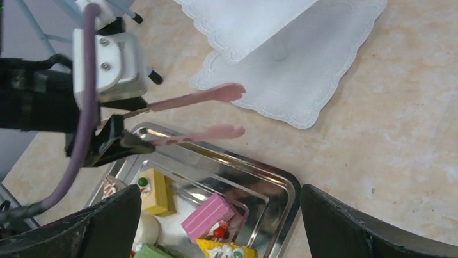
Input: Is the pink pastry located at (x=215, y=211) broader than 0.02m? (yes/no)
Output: Yes.
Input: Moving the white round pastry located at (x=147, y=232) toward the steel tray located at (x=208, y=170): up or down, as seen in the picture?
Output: up
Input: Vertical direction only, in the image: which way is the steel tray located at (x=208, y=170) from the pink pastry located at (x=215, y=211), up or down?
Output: up
